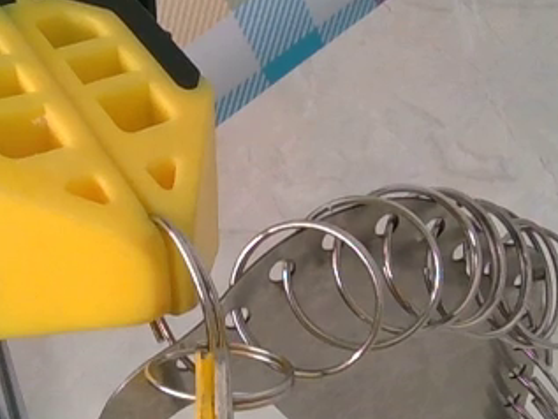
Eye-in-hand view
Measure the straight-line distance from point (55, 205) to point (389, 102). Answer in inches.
About 25.5 inches
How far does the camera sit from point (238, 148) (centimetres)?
About 76.5 centimetres
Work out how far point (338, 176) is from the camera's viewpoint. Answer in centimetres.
About 67.3 centimetres
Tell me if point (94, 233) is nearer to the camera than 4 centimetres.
No
